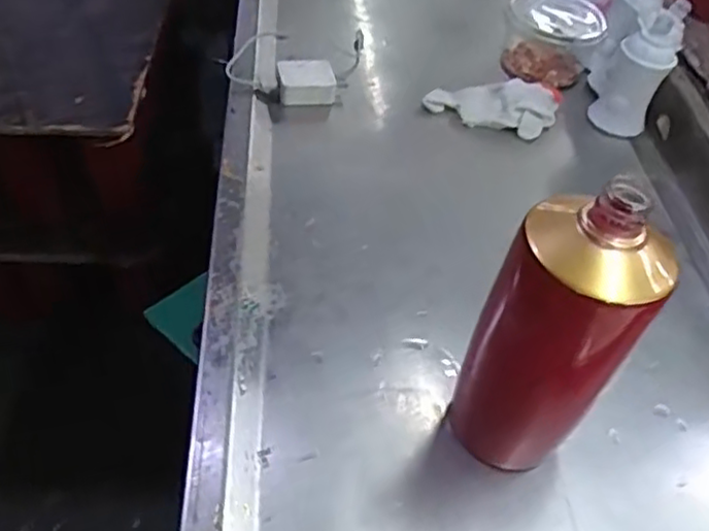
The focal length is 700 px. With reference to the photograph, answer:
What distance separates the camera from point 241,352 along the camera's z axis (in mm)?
486

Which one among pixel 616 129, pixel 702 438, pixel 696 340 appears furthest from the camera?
pixel 616 129

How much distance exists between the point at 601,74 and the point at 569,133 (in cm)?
12.8

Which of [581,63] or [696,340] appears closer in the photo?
[696,340]

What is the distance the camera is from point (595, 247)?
1.144 ft

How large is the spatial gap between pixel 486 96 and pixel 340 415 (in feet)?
1.44

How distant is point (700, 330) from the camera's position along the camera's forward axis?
0.57m

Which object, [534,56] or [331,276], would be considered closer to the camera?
[331,276]

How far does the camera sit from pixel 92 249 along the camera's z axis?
100.7cm

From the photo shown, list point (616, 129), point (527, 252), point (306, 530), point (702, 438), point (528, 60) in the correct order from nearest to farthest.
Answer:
point (527, 252) → point (306, 530) → point (702, 438) → point (616, 129) → point (528, 60)

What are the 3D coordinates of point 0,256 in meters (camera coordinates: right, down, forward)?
(-0.506, -0.013, 1.001)

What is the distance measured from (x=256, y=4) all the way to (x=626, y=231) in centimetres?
70.3

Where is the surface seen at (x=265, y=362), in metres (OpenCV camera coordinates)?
(-0.061, 0.067, 0.483)

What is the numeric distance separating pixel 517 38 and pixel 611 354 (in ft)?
1.93

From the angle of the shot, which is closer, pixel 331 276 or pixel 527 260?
pixel 527 260

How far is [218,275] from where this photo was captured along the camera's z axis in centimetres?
52.8

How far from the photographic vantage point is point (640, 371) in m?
0.52

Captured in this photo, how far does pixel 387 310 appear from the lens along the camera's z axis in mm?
526

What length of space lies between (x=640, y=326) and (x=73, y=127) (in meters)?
0.73

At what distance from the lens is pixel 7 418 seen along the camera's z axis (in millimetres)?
1157

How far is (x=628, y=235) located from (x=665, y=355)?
0.24 metres

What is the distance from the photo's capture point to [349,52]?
0.80 metres

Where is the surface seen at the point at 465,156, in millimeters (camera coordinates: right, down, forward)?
(121, -120, 768)
